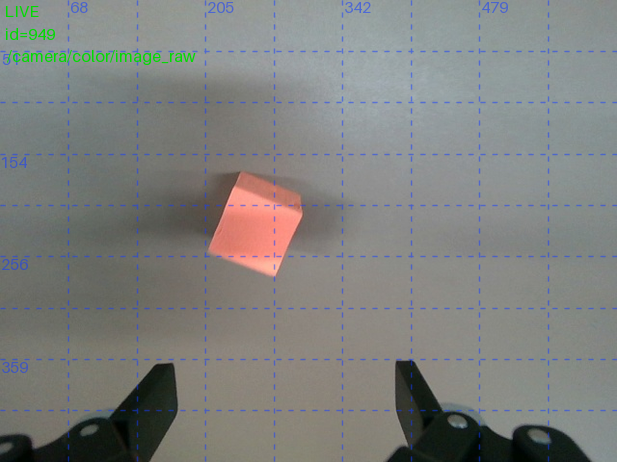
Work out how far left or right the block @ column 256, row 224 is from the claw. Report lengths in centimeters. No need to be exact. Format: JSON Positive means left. {"left_cm": 3}
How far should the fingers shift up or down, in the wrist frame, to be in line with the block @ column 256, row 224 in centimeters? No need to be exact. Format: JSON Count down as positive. {"down_cm": -5}
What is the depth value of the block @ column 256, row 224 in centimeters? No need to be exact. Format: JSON {"value_cm": 30}
